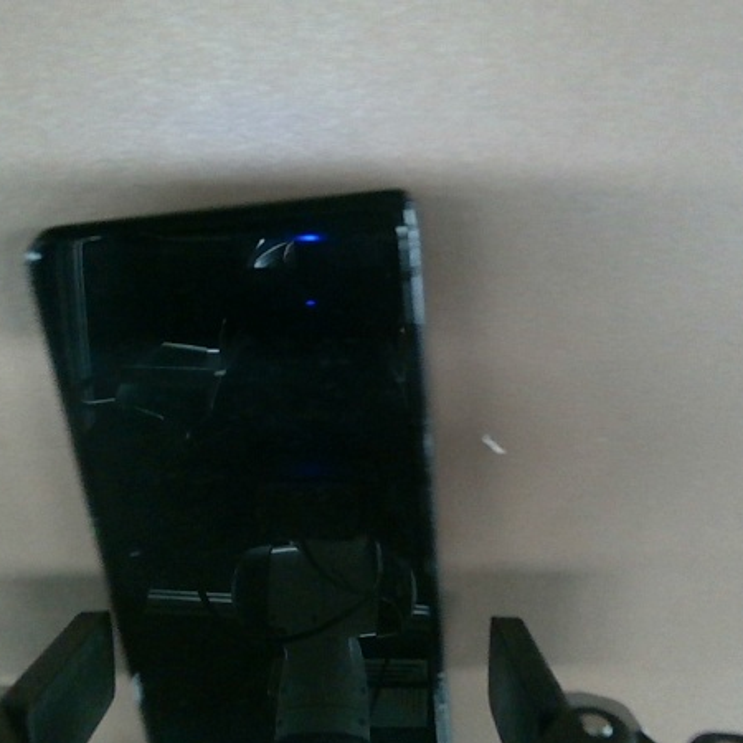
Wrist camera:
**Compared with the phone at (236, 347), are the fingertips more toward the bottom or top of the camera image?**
The fingertips are closer to the bottom edge than the phone at (236, 347).

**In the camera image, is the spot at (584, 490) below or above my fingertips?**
In the camera image, the spot at (584, 490) is above the fingertips.

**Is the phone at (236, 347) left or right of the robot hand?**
The phone at (236, 347)? left.

